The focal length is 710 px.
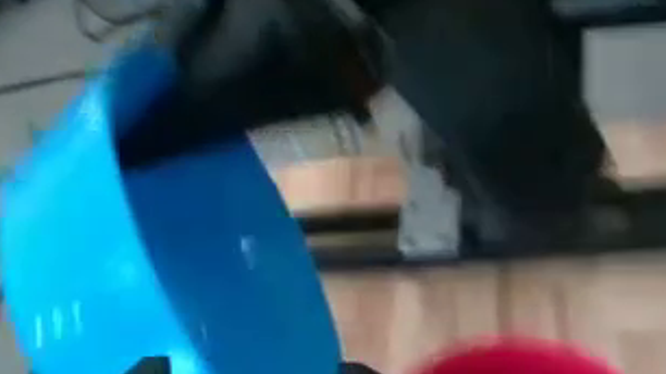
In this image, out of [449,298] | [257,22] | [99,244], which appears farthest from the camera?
[449,298]

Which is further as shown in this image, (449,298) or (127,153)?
(449,298)

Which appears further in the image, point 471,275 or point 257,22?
point 471,275

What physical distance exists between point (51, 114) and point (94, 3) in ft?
3.24

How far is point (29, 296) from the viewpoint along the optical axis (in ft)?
0.53

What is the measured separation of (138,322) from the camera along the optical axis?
14.8cm

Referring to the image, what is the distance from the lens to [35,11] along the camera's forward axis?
13.031ft

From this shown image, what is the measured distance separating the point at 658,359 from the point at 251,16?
0.49m

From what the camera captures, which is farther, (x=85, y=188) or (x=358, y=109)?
(x=358, y=109)

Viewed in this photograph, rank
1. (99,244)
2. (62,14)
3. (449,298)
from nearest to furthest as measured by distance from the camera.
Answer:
1. (99,244)
2. (449,298)
3. (62,14)

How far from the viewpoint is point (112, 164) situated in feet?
0.52

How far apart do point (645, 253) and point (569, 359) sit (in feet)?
1.07

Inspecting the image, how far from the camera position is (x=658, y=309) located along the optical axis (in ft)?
1.97

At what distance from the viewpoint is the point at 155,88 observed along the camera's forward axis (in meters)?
0.21

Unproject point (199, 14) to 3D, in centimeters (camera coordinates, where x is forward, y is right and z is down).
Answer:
(20.7, -3.9, -5.0)

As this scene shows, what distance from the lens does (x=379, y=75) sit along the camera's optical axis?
0.20 meters

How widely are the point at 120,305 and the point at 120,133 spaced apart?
6.8cm

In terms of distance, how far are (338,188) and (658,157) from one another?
0.30 metres

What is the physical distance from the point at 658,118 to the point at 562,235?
198 millimetres

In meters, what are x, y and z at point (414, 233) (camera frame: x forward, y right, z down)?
(0.689, 0.073, 0.045)

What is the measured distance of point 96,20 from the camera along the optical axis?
11.914ft

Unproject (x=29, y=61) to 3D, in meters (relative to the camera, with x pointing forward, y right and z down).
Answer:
(3.448, -1.538, -0.647)

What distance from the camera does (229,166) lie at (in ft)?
0.78
